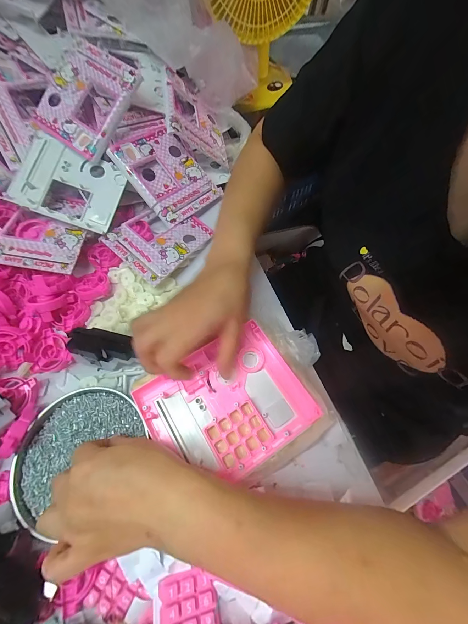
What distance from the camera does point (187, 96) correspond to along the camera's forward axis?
45.2cm

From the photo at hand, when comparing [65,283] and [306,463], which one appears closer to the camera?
[306,463]

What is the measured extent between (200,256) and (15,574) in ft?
1.285

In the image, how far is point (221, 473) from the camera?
258mm

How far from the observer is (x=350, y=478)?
283 mm

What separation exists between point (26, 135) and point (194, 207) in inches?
10.40

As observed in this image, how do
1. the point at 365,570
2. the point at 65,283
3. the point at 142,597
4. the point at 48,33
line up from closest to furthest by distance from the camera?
the point at 365,570
the point at 142,597
the point at 65,283
the point at 48,33

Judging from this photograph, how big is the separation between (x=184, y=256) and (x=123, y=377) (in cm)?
18.8

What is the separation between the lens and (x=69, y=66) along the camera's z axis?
0.373 metres

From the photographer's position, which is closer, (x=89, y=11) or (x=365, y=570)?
(x=365, y=570)

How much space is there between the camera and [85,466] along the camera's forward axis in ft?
0.664

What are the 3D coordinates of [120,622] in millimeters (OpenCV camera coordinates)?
(-100, 272, 226)

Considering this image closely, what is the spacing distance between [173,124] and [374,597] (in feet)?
1.798

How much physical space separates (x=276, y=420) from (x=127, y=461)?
153 mm

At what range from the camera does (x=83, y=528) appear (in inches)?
7.48

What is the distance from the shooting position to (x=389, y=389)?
0.364m

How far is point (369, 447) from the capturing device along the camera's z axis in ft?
1.240

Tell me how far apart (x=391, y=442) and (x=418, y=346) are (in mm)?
241

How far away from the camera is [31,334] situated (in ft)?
1.055

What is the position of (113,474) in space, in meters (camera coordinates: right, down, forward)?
(-0.093, 0.125, 0.198)

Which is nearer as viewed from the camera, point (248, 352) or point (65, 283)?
point (248, 352)

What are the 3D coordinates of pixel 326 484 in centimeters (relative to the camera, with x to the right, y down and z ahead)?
(10.1, 18.9, 28.0)

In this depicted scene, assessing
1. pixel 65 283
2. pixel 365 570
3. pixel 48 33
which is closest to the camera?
pixel 365 570
